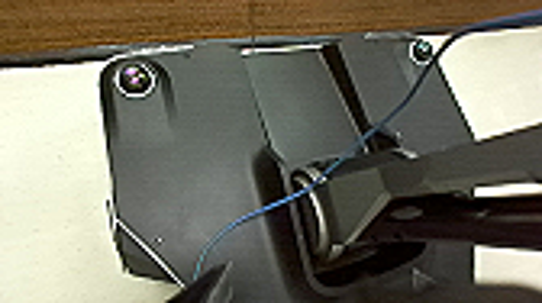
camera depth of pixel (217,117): 44.9 cm
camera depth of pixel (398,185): 26.9 cm
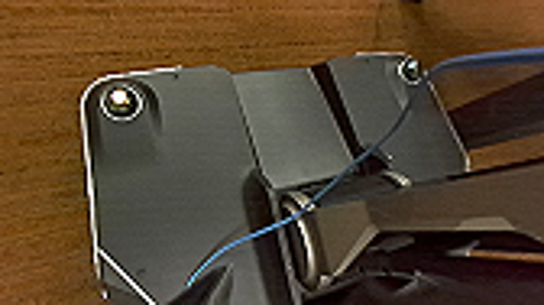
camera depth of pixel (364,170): 52.0 cm
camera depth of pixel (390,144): 54.4 cm
